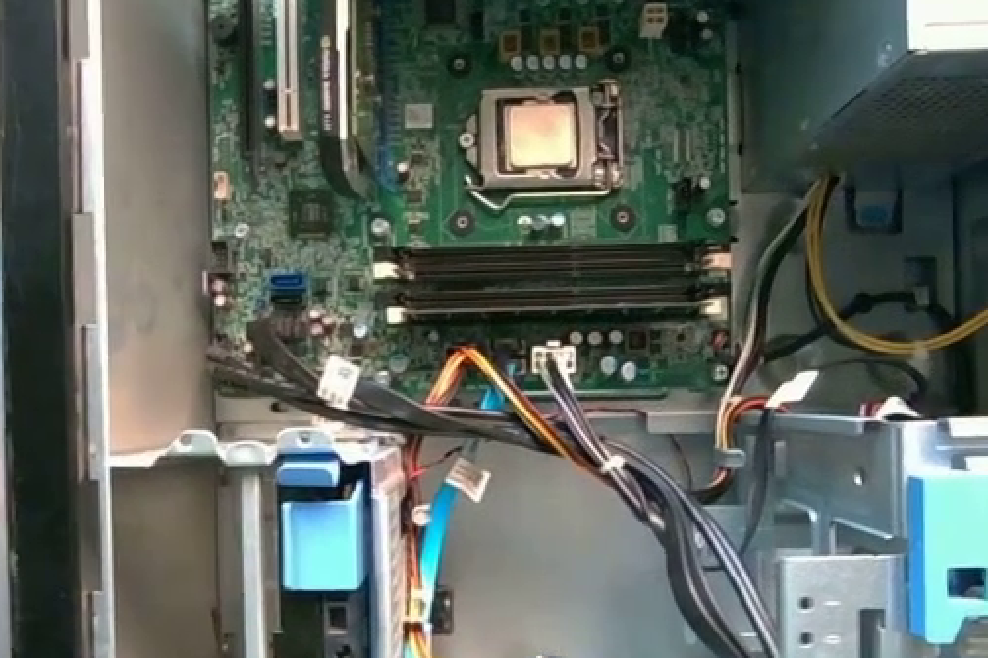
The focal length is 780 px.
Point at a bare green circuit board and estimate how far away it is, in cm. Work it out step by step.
Location: (470, 120)
Endpoints: (215, 161), (727, 161)
Size in pixels = 727 - 215 = 512 px
True size ≈ 24.2 cm
Depth = focal length * true size / size in pixels = 780 * 24.2 / 512 = 36.9 cm
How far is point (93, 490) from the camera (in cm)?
21.9
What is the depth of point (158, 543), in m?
0.312
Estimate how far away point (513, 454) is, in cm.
38.4
